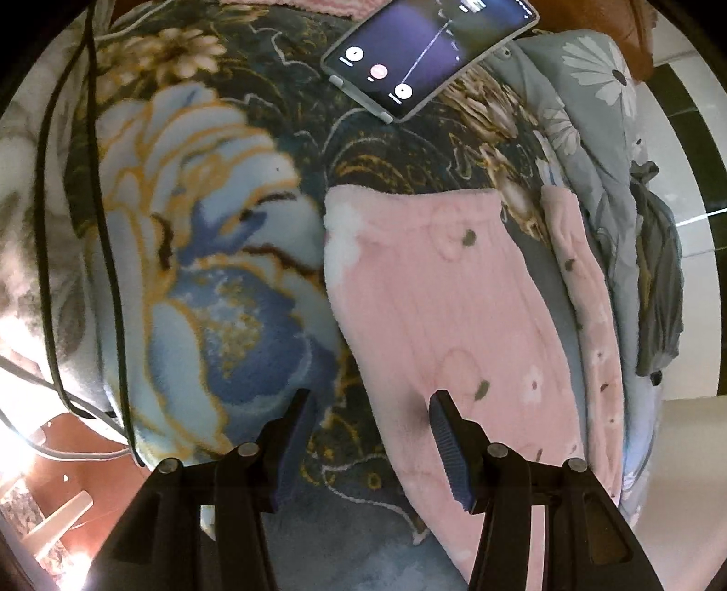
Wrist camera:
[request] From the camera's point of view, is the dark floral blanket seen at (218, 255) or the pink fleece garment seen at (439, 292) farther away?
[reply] The farther one is the pink fleece garment.
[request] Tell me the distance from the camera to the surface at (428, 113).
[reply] Roughly 8.0 in.
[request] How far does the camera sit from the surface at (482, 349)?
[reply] Estimated at 6.3 in.
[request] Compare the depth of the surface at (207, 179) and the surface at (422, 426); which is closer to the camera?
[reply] Closer: the surface at (207, 179)
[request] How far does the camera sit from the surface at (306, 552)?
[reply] Roughly 3.6 in.
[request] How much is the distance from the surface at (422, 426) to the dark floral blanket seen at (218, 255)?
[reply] Close to 4.8 in.
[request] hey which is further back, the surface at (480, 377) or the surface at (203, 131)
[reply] The surface at (480, 377) is the farther one.
